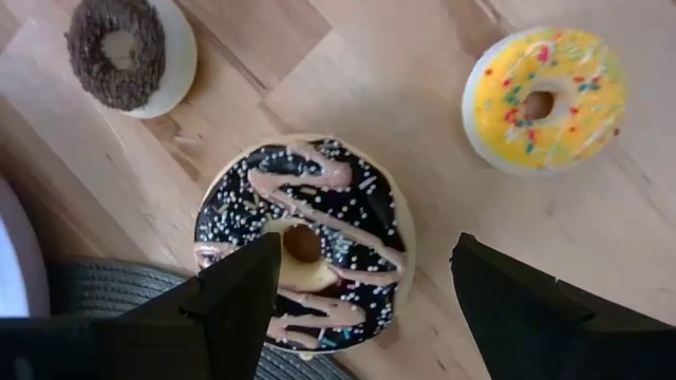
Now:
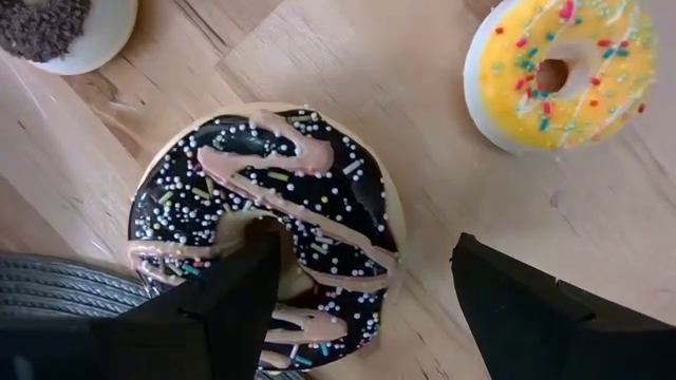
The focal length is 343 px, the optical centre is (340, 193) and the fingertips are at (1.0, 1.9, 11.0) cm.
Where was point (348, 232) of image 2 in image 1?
[364, 235]
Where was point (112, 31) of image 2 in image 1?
[178, 84]
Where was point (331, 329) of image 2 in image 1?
[351, 316]
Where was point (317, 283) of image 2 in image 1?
[340, 277]
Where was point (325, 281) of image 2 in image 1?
[347, 275]
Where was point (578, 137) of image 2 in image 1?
[561, 158]
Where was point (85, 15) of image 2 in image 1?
[160, 76]
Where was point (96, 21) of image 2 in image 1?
[167, 79]
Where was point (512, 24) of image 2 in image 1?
[499, 67]
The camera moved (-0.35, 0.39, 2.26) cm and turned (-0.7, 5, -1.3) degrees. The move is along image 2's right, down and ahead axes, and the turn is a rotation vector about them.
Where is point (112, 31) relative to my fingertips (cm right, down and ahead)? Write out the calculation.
Same point in image 1: (178, 84)
Lens distortion: small
Without the rotation = (178, 84) rotated by (0.7, -5, 1.3) degrees = (142, 70)
Shift in y = 70 - 31 = 39 px
Pixels from centre = 70 - 193 = -123 px
Depth = (focal length * move down - pixels from centre * move ahead) / shift = (343 * 0.39 - (-123) * 2.26) / 39 = (133.77 - (-277.98)) / 39 = 411.75 / 39 = 10.6 cm
Right of the camera ~ -7.2 cm
Down from the camera ~ -5.1 cm
From the fingertips = (right, down, depth) - fingertips = (-7.2, -5.1, 10.6) - (1.0, 1.9, 11.0) = (-8.2, -7.0, -0.4) cm
Between the fingers? no
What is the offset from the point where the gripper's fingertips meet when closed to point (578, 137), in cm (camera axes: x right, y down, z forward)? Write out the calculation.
Same point in image 1: (561, 158)
Lens distortion: small
Without the rotation = (561, 158) rotated by (0.7, -5, 1.3) degrees = (522, 160)
Shift in x = 522 - 578 = -56 px
Pixels from centre = 522 - 340 = 182 px
Depth = (focal length * move right - pixels from centre * move ahead) / shift = (343 * (-0.35) - 182 * 2.26) / (-56) = (-120.05 - 411.32) / (-56) = -531.37 / (-56) = 9.5 cm
Right of the camera = (x - centre x) * depth / focal length = (578 - 340) * 9.5 / 343 = 6.6 cm
Down from the camera = (y - centre y) * depth / focal length = (137 - 193) * 9.5 / 343 = -1.6 cm
From the fingertips = (right, down, depth) - fingertips = (6.6, -1.6, 9.5) - (1.0, 1.9, 11.0) = (5.6, -3.5, -1.5) cm
Between the fingers? no
